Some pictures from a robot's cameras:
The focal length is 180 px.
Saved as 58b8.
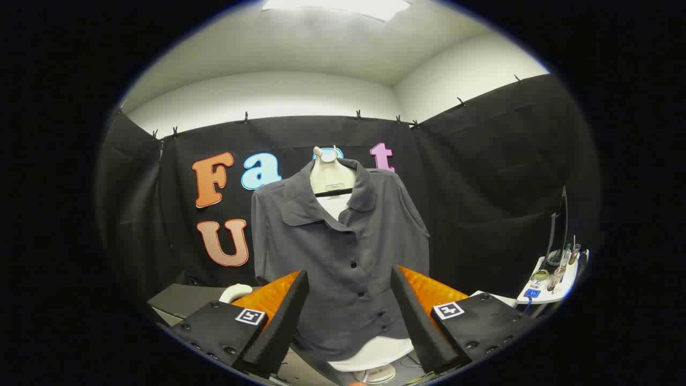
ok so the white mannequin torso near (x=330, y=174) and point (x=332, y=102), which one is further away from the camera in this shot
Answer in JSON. {"estimate": "point (x=332, y=102)"}
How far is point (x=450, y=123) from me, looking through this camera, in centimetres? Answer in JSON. {"estimate_cm": 112.3}
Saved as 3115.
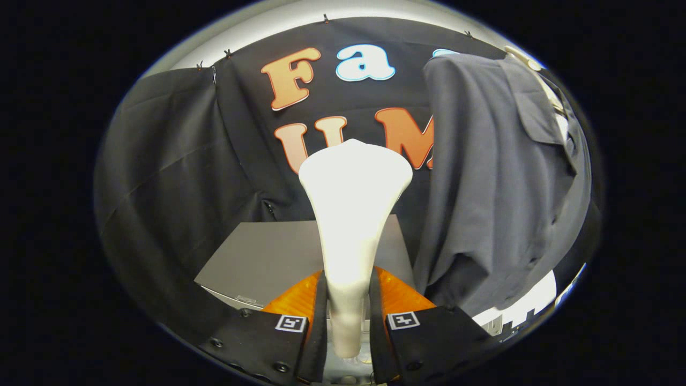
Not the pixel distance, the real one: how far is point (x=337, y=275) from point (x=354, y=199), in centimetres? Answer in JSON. {"estimate_cm": 6.5}
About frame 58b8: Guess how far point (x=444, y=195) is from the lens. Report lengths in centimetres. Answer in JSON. {"estimate_cm": 125.3}
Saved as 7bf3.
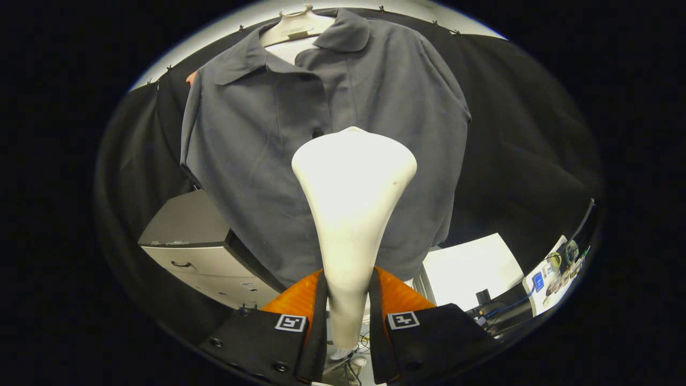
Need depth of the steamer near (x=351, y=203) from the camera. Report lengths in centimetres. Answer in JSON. {"estimate_cm": 12.0}
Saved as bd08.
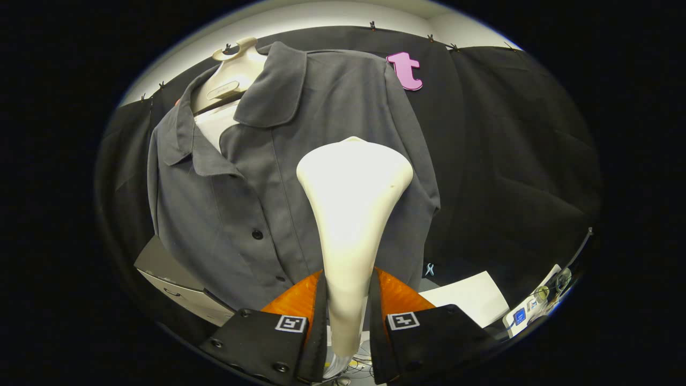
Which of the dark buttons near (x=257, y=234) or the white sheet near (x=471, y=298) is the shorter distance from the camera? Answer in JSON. {"estimate": "dark buttons"}
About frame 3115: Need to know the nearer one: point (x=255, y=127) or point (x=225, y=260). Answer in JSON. {"estimate": "point (x=225, y=260)"}
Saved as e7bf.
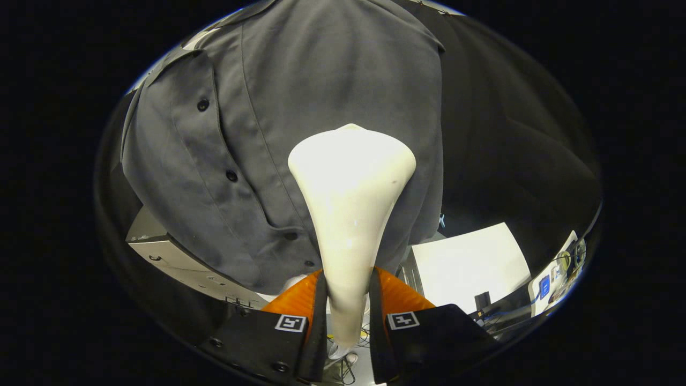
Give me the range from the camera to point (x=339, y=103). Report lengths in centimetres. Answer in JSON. {"estimate_cm": 13.8}
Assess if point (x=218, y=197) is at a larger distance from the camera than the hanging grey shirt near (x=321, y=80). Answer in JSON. {"estimate": true}
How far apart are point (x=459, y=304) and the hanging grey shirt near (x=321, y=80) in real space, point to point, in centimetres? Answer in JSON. {"estimate_cm": 73.1}
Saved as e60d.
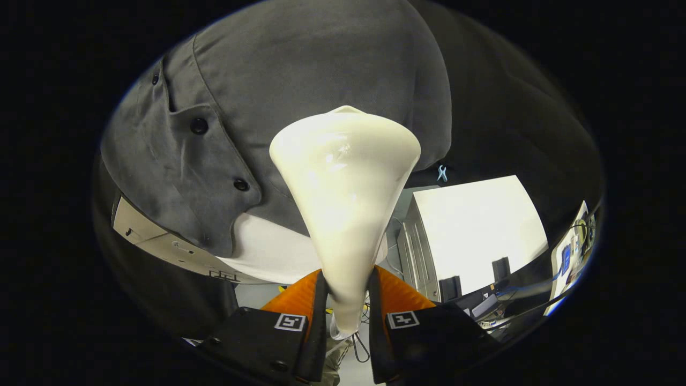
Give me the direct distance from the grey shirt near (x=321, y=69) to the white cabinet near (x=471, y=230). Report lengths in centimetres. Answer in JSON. {"estimate_cm": 56.7}
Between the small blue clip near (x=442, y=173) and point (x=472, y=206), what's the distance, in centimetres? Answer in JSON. {"estimate_cm": 67.4}
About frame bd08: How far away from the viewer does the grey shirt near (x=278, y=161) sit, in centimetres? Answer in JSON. {"estimate_cm": 17.3}
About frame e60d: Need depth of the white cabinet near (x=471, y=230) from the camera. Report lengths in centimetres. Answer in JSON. {"estimate_cm": 43.3}
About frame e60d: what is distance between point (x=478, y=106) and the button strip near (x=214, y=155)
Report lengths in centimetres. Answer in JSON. {"estimate_cm": 100.6}
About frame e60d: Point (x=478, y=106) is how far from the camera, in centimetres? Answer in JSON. {"estimate_cm": 55.6}
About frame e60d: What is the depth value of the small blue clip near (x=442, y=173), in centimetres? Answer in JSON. {"estimate_cm": 106.1}
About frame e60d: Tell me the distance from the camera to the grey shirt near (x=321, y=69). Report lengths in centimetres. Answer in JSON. {"estimate_cm": 8.8}
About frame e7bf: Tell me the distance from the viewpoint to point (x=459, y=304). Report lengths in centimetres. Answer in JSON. {"estimate_cm": 40.4}
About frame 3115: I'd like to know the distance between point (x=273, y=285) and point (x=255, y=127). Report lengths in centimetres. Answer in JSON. {"estimate_cm": 85.4}
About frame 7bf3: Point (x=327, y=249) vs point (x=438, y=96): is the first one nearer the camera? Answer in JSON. {"estimate": true}
